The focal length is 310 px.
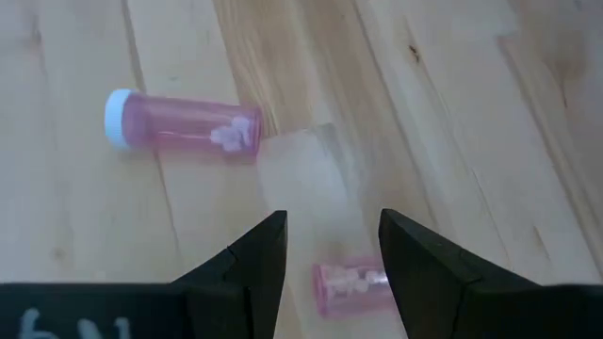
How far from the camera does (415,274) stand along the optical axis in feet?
0.256

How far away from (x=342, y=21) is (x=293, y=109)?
61mm

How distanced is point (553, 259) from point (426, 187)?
7.5 cm

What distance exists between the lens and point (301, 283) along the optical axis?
141 millimetres

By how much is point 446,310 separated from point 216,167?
116mm

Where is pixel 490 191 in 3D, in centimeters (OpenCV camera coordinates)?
(9.7, 1.1, 15.9)

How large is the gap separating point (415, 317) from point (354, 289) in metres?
0.067

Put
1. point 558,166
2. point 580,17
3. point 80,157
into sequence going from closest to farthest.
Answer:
point 80,157, point 558,166, point 580,17

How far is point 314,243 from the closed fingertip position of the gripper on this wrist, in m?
0.040

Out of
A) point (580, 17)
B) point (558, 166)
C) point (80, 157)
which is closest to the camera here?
point (80, 157)

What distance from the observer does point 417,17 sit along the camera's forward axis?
177mm

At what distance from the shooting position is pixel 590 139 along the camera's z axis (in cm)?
17.1

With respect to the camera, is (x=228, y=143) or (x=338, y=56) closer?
(x=228, y=143)

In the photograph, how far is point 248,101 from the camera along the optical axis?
6.17 inches

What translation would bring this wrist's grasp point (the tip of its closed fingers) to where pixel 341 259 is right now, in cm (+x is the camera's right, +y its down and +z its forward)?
(0.6, 2.4, 3.6)

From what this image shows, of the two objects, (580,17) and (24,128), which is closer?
(24,128)

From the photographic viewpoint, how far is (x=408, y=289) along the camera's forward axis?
3.23 inches

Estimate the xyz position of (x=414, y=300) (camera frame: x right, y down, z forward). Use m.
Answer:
(0.028, 0.034, 0.079)

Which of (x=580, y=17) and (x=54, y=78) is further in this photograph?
(x=580, y=17)

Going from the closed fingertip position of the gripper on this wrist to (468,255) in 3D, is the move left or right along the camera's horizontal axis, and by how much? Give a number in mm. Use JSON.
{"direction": "right", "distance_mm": 27}

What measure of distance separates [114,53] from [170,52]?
0.028 m

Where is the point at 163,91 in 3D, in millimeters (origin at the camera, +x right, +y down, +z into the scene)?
(-72, -40, 154)

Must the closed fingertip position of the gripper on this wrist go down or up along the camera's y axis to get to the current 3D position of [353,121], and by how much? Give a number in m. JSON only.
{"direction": "up", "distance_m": 0.045}

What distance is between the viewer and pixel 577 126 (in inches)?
6.79

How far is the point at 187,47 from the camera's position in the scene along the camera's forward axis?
0.159 m

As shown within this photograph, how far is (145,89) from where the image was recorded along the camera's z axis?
0.501 ft

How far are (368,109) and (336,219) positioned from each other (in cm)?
6.1
